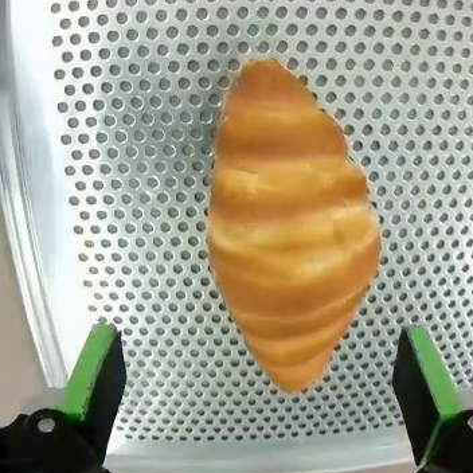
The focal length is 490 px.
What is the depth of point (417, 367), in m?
0.113
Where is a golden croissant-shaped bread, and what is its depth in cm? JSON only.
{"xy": [292, 217], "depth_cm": 16.7}
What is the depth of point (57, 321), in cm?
22.6
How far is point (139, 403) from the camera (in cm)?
24.7
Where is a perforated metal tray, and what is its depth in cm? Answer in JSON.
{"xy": [456, 27], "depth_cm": 18.9}
